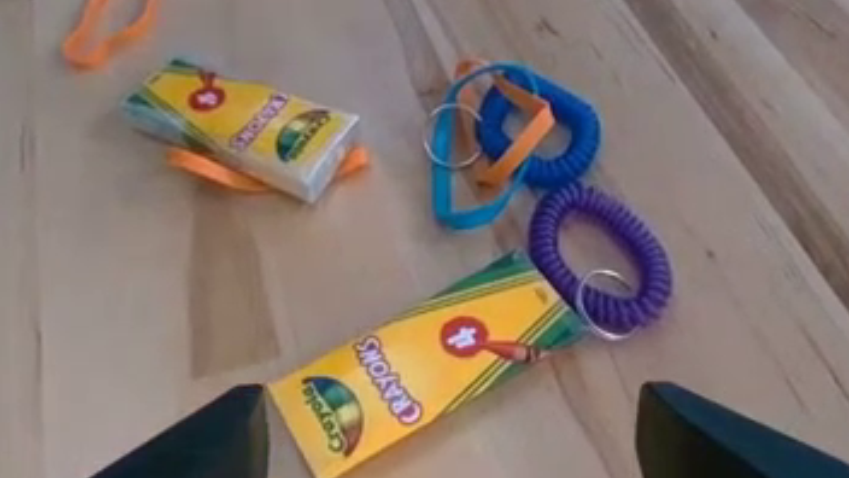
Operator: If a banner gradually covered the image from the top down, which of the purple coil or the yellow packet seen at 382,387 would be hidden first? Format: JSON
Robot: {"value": "the purple coil"}
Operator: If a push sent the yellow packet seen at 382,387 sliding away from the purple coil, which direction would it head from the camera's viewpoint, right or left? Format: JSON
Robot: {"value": "left"}
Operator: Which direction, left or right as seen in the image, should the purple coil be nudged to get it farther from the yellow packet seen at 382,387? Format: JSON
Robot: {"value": "right"}
